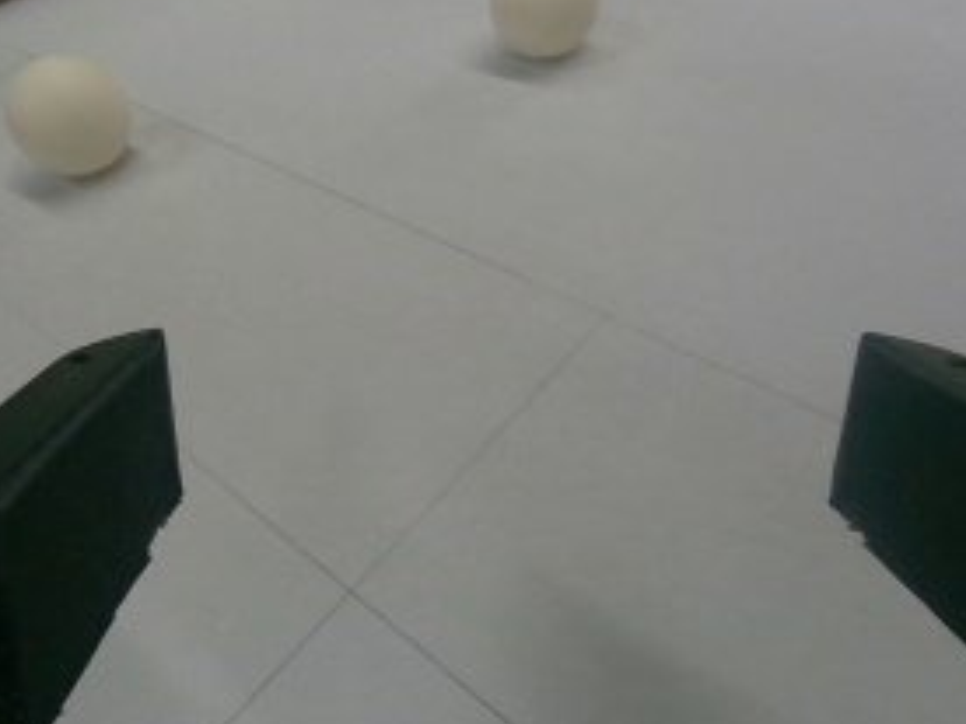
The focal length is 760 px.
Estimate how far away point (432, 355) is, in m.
0.192
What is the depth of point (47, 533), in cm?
6.6
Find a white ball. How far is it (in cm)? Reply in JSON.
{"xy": [71, 113], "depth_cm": 24.7}
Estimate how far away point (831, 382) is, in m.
0.171
